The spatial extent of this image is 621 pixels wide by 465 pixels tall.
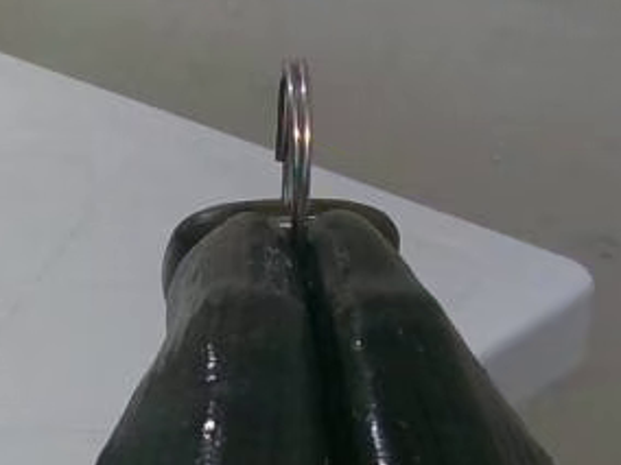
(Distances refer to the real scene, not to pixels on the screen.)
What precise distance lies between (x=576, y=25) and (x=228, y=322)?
20.84 inches

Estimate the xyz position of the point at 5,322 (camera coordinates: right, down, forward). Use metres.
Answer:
(-0.137, 0.041, 0.388)

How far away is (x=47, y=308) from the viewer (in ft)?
1.32

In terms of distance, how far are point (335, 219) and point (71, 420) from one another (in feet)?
0.86

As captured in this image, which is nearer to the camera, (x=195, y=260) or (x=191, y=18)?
(x=195, y=260)

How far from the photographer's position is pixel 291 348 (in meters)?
0.07

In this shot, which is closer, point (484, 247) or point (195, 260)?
point (195, 260)

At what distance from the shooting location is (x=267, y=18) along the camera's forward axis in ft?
2.52

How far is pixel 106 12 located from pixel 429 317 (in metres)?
0.89

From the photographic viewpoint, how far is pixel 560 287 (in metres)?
0.44

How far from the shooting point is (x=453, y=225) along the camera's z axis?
50.1 cm

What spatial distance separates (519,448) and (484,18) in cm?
56.4

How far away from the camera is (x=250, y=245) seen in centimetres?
8.8

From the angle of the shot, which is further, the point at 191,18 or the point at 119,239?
the point at 191,18

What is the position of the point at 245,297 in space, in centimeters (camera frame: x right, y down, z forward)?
(-0.5, 0.5, 7.4)

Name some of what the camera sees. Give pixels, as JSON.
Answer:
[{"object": "thin metal key ring", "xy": [296, 134]}]

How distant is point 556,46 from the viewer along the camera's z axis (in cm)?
56.9

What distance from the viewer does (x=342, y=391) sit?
2.68 inches
